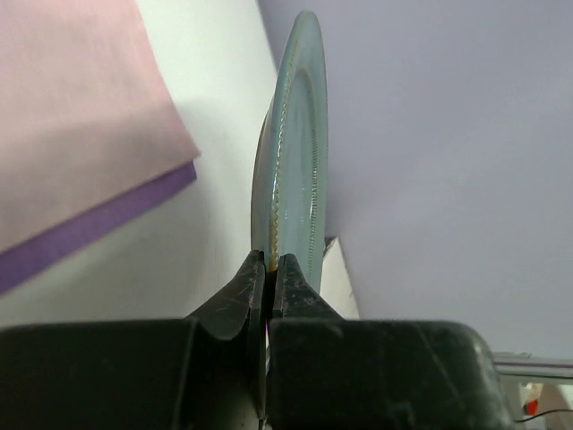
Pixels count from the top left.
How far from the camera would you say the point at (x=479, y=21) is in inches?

19in

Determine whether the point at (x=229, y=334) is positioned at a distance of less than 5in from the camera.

yep

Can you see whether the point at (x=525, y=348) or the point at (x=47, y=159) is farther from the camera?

the point at (x=525, y=348)

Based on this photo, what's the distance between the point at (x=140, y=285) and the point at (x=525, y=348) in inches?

28in

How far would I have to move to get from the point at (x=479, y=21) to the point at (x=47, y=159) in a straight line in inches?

21in

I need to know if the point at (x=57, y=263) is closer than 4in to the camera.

nope

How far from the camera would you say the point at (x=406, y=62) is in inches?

21in

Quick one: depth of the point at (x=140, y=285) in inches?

10in

